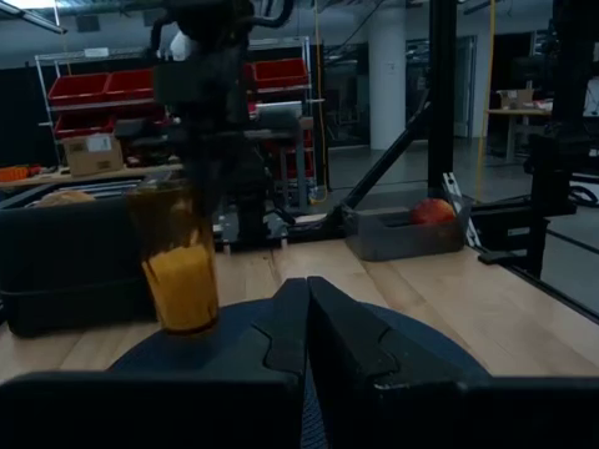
how much behind the spot at pixel <321, 289> is the spot at pixel <245, 293>
by 49.7 centimetres
how much behind the spot at pixel <454, 294> is the spot at pixel <328, 59>
by 438.5 centimetres
how much behind the spot at pixel <574, 127> is the spot at pixel <110, 141>
by 185.1 centimetres
Need depth of the spot at pixel <176, 180> from the camera.
Maybe 39.4 centimetres.
